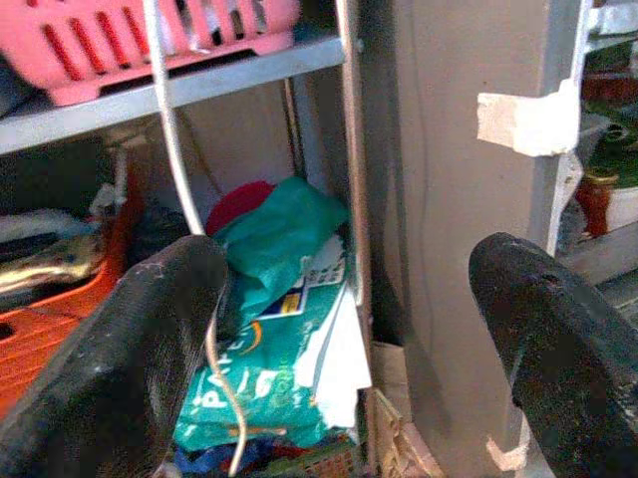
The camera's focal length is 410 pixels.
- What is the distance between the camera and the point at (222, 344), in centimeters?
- 50.5 cm
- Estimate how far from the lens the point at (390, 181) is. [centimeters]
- 50.6 cm
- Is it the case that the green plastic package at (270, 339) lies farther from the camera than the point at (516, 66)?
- Yes
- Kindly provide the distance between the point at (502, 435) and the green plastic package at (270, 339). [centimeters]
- 29.3 cm
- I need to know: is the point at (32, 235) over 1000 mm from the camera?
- No
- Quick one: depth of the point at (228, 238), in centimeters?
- 59.3 cm
